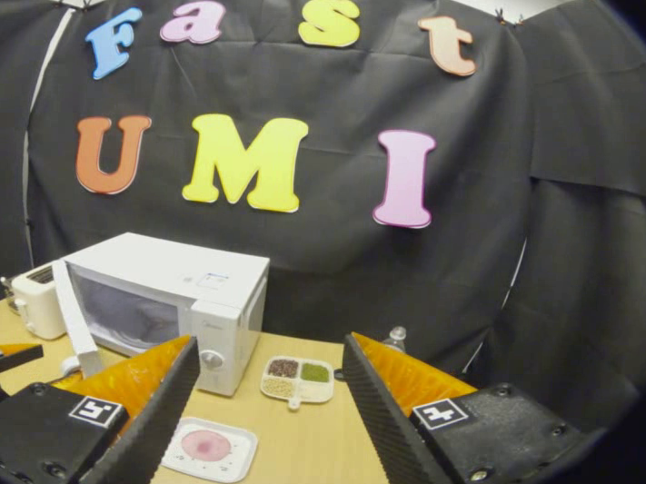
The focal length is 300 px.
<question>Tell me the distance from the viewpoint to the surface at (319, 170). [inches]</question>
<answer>31.5 in</answer>
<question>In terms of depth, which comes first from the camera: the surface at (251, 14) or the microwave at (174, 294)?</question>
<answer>the microwave at (174, 294)</answer>
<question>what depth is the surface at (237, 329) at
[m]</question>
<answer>0.438 m</answer>
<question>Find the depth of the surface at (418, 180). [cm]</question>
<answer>78.7 cm</answer>
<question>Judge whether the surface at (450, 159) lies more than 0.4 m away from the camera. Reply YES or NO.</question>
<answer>YES</answer>
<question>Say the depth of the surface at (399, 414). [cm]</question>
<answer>7.8 cm</answer>
